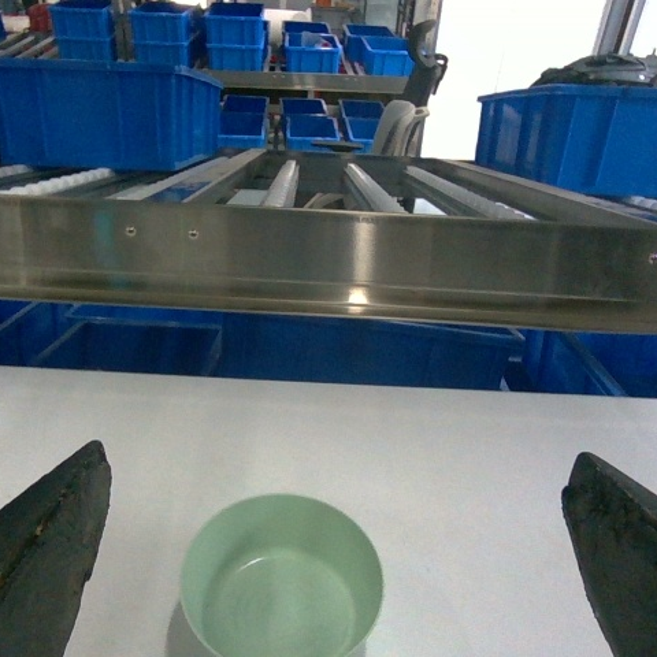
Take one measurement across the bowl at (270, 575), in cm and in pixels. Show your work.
Real size ≈ 12.2 cm
Endpoints: (181, 575), (382, 575)
Size in pixels = 382 - 181 = 201 px
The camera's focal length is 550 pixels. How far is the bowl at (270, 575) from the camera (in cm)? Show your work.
Depth = focal length * real size / size in pixels = 550 * 12.2 / 201 = 33.4 cm
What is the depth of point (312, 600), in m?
0.35
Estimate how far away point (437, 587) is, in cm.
36.5
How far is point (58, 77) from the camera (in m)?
0.89
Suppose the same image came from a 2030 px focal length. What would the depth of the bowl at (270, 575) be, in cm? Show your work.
Depth = focal length * real size / size in pixels = 2030 * 12.2 / 201 = 123.2 cm
